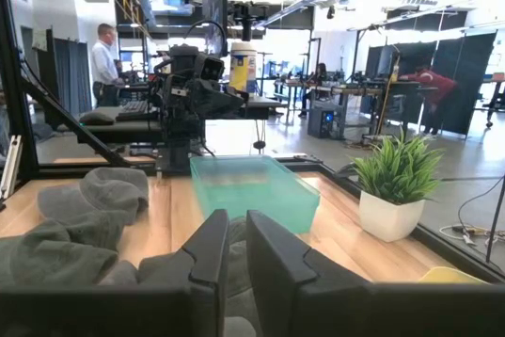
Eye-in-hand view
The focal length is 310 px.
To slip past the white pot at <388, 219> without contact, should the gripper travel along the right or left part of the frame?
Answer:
Left.
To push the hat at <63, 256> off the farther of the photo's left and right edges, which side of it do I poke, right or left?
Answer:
Left.
